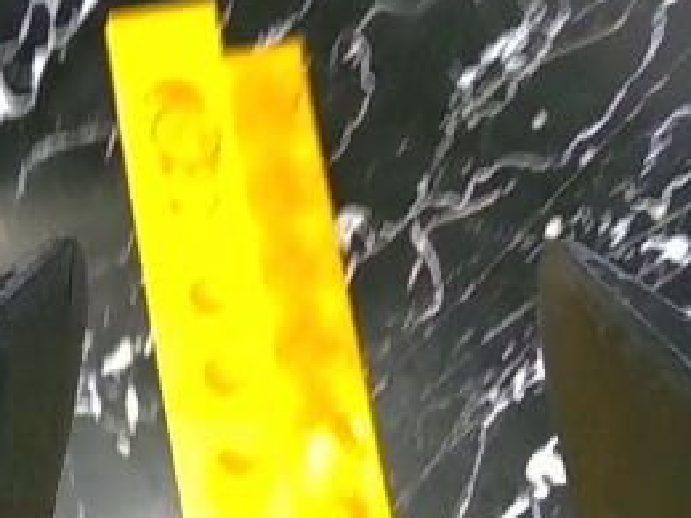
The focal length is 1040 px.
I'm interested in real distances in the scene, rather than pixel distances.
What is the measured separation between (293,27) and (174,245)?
144 mm

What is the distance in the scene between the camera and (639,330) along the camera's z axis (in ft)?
0.36

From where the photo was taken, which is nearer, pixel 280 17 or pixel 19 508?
pixel 19 508

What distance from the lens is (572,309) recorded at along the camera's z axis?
13.2cm

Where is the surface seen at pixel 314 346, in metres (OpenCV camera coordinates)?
(-0.013, 0.035, 0.434)

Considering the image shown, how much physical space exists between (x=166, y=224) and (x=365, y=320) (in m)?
0.12

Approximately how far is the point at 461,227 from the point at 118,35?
177mm

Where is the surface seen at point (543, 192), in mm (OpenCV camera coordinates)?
(87, -30, 463)

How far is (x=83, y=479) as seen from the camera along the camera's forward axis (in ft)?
1.43

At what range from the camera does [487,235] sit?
0.46 metres

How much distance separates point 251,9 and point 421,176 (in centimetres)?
10.6

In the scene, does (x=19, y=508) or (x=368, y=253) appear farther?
(x=368, y=253)

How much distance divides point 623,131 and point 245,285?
203mm

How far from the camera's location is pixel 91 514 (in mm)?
436

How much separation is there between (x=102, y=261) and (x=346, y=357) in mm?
111

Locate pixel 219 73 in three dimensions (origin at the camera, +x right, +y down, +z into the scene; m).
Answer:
(-0.045, -0.066, 0.362)

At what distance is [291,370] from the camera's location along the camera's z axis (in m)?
0.43

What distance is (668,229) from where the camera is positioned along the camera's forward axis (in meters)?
0.47

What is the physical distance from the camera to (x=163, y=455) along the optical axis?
440mm

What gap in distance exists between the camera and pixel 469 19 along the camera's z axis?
46.5 cm
